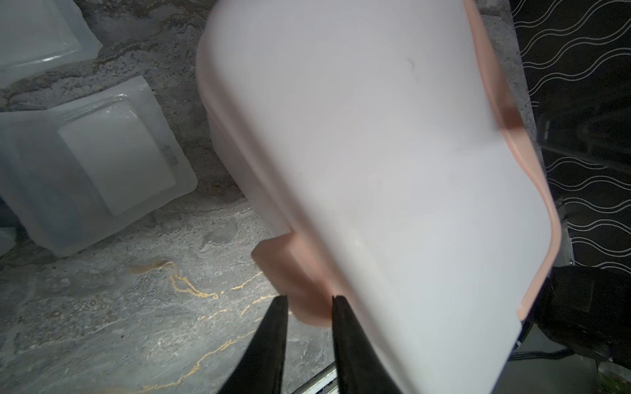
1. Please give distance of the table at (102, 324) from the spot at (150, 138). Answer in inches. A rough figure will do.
6 in
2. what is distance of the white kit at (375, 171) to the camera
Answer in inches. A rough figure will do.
4 in
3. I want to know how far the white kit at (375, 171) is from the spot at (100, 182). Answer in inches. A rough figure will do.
8 in
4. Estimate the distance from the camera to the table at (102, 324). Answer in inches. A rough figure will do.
7 in
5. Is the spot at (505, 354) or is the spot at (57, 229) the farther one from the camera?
the spot at (57, 229)
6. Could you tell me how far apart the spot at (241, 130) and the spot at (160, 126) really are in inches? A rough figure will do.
6 in
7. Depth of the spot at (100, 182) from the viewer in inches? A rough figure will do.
7 in
